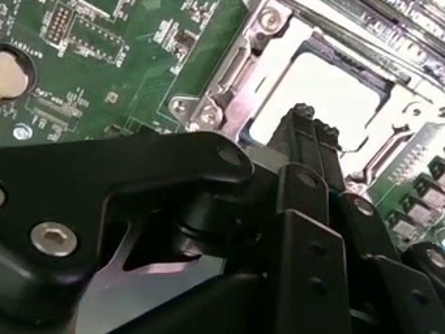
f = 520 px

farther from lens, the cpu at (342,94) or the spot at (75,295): The cpu at (342,94).
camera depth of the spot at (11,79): 21 centimetres.
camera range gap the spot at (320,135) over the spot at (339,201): 3 centimetres.
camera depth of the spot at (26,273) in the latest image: 7 centimetres.
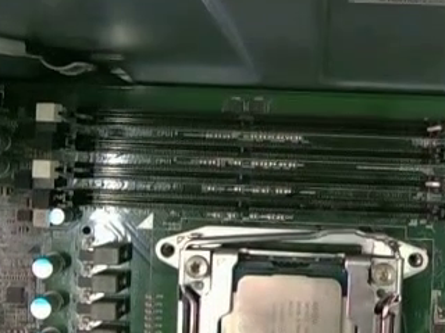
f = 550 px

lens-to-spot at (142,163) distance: 22 centimetres.
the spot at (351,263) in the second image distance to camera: 20 centimetres.
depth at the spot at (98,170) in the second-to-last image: 9 centimetres.
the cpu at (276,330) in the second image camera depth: 20 centimetres.
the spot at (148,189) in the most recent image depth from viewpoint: 22 centimetres.
